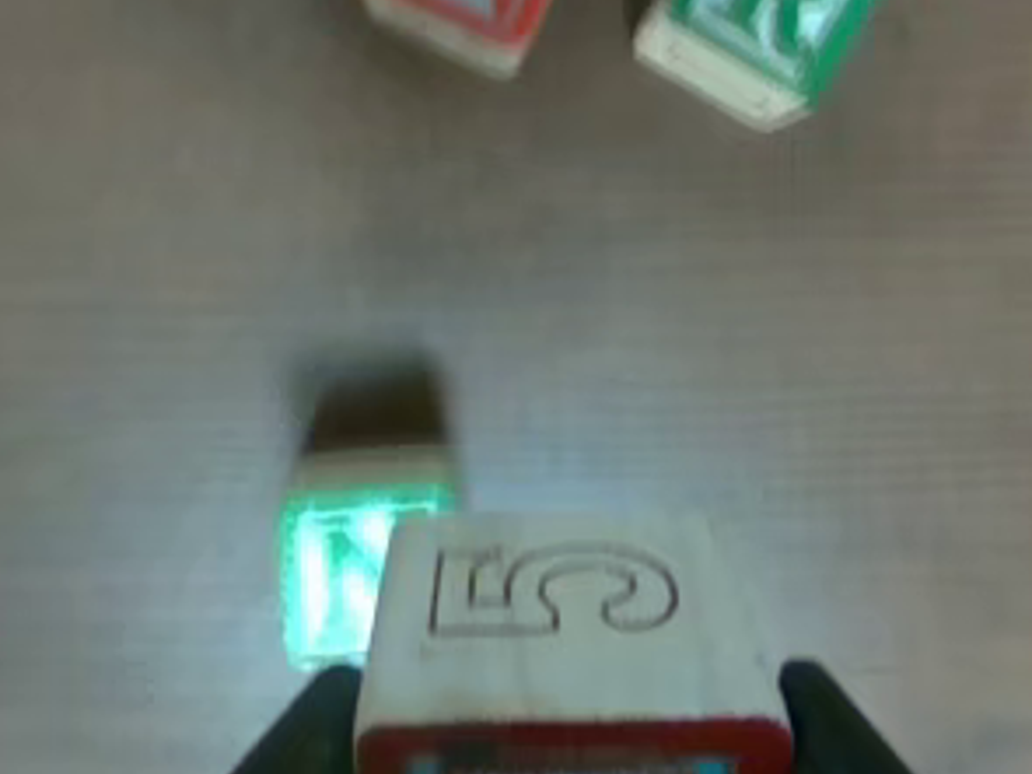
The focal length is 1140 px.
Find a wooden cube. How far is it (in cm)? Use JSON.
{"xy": [575, 751], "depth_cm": 7.7}
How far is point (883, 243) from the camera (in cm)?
22.5
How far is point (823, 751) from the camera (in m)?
0.08
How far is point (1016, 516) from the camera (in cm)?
23.2
